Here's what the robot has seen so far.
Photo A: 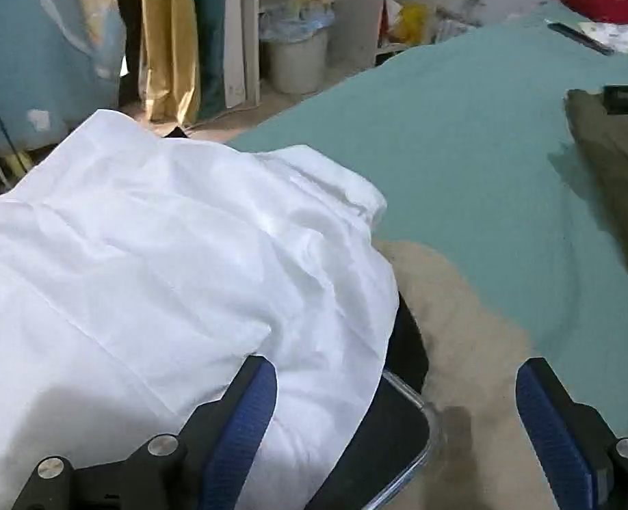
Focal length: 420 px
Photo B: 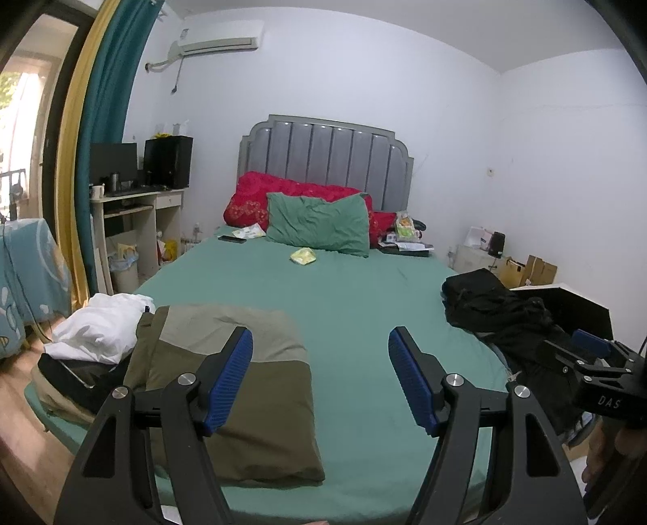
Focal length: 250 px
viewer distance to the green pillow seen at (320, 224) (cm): 135.8
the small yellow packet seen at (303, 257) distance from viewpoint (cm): 114.1
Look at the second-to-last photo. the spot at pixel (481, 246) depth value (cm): 27.7
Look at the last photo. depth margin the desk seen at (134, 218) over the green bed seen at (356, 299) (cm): 60.9
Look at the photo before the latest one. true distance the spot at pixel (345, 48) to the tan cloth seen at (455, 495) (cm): 150.4
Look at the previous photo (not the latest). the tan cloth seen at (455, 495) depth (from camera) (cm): 12.1
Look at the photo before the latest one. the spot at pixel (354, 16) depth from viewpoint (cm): 128.7
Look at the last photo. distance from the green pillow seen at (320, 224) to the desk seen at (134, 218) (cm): 138.3
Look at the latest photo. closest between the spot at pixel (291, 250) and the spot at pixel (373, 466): spot at pixel (373, 466)
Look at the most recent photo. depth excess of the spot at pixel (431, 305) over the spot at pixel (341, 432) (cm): 50.8
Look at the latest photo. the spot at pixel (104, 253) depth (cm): 107.1
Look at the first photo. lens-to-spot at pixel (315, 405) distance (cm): 11.2
